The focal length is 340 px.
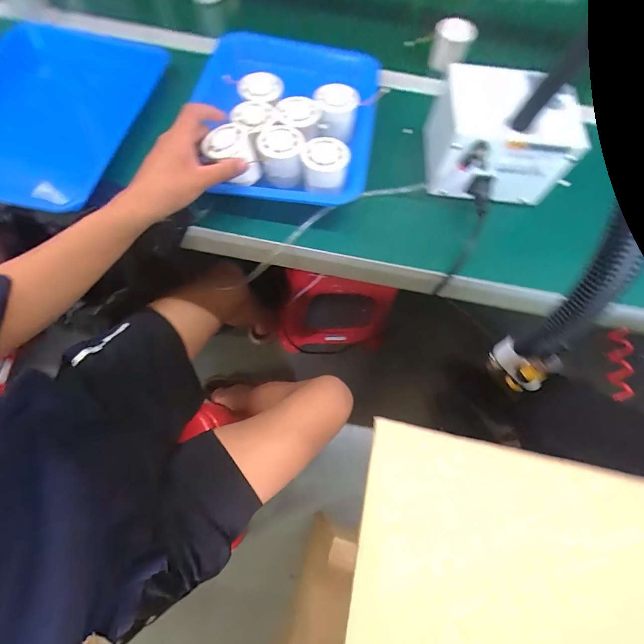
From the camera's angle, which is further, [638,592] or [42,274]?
[42,274]

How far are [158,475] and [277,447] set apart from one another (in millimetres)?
179

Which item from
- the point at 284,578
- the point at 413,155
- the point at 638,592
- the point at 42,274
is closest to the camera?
the point at 638,592

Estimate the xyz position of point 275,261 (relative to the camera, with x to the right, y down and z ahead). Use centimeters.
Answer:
(-6.6, -8.5, 47.9)

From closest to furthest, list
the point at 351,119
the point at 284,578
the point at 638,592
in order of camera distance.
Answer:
the point at 638,592, the point at 351,119, the point at 284,578

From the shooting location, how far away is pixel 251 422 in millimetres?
584

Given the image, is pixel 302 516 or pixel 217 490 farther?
pixel 302 516

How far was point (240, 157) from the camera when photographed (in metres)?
0.408

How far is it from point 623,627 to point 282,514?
0.896 m

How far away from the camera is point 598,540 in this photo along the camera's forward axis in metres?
0.230

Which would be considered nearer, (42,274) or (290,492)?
(42,274)

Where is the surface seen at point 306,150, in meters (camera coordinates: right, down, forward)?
(-0.019, -0.214, 0.422)

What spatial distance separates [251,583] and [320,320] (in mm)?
753

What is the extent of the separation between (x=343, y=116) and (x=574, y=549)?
51.7 centimetres

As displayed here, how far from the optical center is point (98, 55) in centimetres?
58.1

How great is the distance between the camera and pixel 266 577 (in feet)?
2.949

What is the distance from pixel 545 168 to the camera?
17.15 inches

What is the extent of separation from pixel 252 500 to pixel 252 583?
559mm

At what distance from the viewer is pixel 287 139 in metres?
0.436

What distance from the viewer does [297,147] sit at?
16.68 inches

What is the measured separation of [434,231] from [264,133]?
283mm

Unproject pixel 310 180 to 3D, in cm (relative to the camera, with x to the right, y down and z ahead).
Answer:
(-1.5, -18.1, 43.5)

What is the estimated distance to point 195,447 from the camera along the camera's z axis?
0.566 meters
